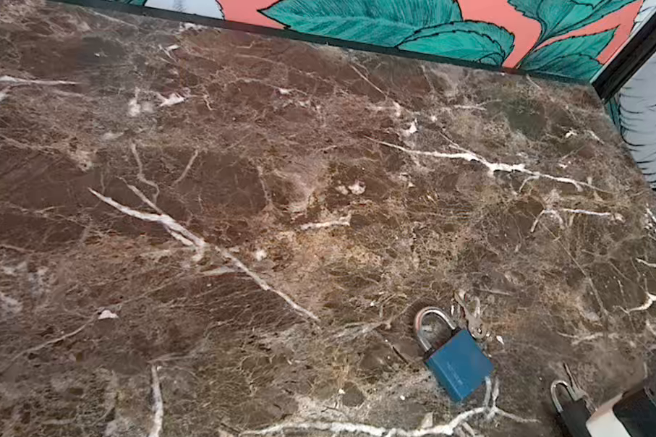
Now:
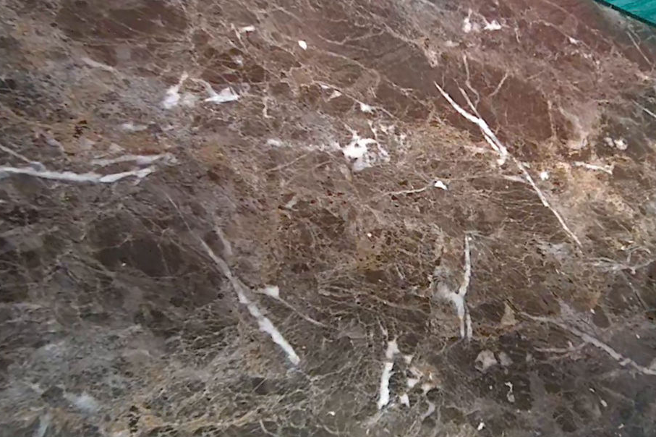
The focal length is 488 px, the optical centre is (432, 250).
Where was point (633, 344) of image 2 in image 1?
[398, 408]
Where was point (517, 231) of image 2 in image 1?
[228, 334]
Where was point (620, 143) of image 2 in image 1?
[357, 187]
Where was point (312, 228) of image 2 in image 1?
out of view
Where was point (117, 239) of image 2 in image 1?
out of view
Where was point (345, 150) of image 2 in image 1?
out of view
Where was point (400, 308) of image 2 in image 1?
out of view
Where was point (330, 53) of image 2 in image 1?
out of view
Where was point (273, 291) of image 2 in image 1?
out of view
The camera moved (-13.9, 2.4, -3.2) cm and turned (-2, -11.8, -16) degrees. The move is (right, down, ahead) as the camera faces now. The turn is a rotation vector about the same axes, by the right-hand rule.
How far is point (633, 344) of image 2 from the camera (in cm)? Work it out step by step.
In image 1: (398, 408)
Lens distortion: small, but non-square pixels can throw off triangulation
Depth by eye ≈ 38.6 cm
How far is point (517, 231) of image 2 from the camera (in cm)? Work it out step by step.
In image 1: (228, 334)
Lens distortion: small
Without the rotation = (228, 334) rotated by (2, 11.8, 16) degrees = (326, 270)
Disparity in x = 326 − 517 = -191 px
Pixels from centre = 326 − 432 = -106 px
Depth = (focal length × move right − pixels from centre × move ahead) / disparity = (488 × (-13.9) − (-106) × (-3.2)) / (-191) = (-6783.2 − 339.2) / (-191) = -7122.4 / (-191) = 37.3 cm
